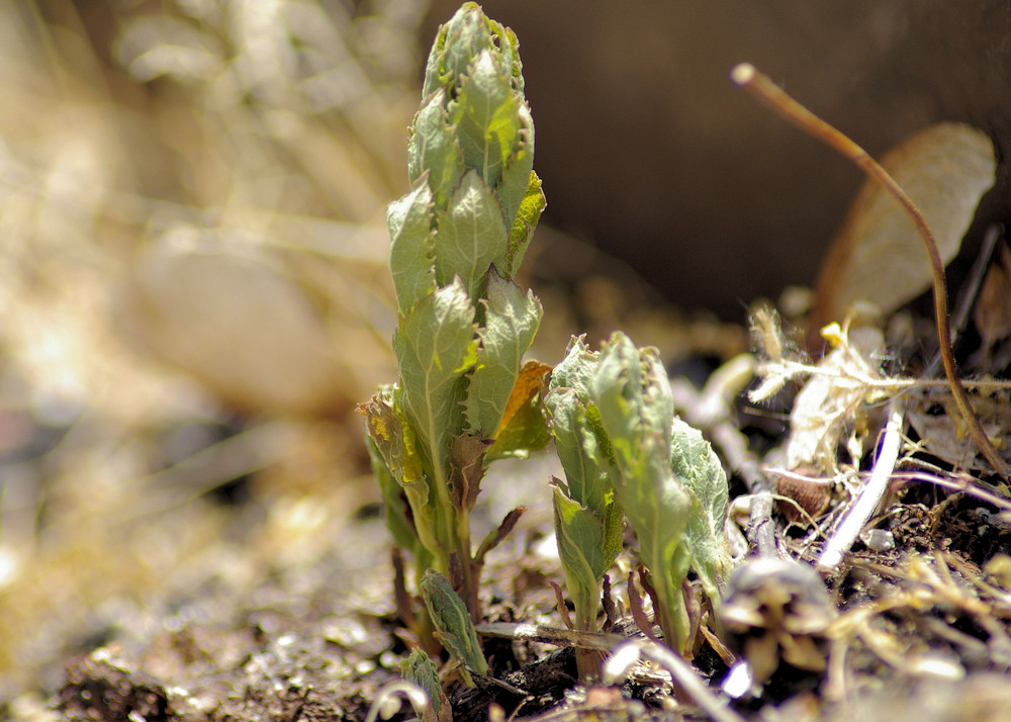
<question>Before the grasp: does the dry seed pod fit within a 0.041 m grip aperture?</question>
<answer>yes</answer>
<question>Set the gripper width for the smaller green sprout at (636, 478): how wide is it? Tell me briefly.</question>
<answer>Approximately 0.018 m.</answer>
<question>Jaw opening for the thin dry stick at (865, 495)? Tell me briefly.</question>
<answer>Probably around 0.003 m.</answer>
